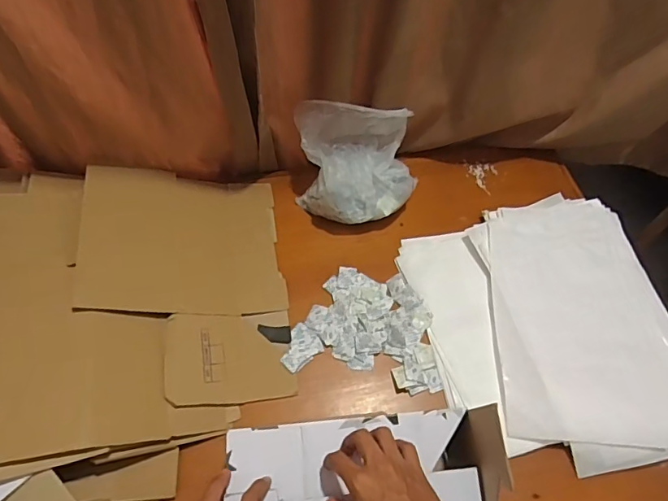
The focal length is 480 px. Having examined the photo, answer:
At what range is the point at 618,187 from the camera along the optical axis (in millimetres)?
1510

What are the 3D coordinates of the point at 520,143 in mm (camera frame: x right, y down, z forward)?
(373, -214, 958)

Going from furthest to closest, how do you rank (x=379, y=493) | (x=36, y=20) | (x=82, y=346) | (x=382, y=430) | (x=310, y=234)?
(x=310, y=234)
(x=82, y=346)
(x=36, y=20)
(x=382, y=430)
(x=379, y=493)

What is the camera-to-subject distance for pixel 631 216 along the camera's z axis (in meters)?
1.528

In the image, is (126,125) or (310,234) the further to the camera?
(310,234)

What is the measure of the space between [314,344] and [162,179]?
38.9cm

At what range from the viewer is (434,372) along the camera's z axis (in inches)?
28.57

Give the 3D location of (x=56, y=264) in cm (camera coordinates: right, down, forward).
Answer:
(-39.1, 2.0, 67.6)

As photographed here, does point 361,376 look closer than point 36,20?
No

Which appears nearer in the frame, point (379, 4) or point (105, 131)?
point (379, 4)

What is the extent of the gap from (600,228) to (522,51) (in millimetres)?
346

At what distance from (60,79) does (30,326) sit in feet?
1.065

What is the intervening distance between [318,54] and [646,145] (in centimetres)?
77.6

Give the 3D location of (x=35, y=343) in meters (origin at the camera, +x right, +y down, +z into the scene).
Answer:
(-0.385, 0.120, 0.618)

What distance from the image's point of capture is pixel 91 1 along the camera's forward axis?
1.844 ft

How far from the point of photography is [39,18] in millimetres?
560

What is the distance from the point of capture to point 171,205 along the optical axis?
821mm

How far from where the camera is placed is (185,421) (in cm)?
65.2

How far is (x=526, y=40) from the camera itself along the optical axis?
0.725 m

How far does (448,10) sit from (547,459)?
654 mm

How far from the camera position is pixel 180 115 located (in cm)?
74.3

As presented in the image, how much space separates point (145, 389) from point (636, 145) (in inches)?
43.14

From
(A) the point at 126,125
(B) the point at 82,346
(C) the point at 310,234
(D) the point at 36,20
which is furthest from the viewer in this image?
(C) the point at 310,234
